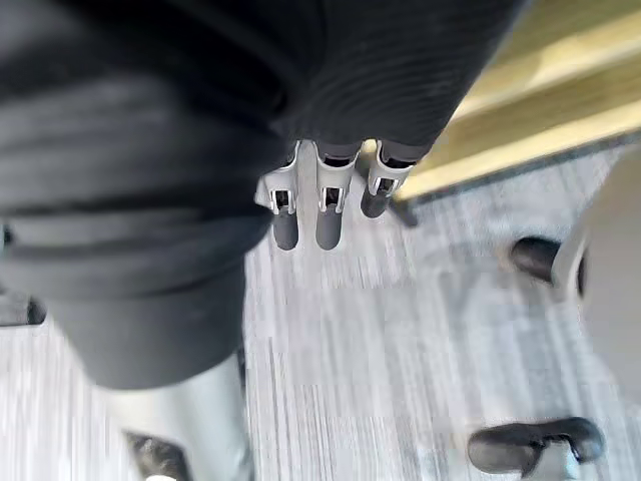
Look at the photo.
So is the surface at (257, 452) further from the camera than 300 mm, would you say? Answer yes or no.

Yes

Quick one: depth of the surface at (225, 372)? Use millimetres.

58 mm

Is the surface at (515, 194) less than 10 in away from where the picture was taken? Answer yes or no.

No

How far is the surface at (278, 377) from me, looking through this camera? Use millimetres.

719 mm

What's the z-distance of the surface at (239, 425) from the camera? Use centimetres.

6.4 cm

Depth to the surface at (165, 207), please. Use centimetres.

4.5 cm

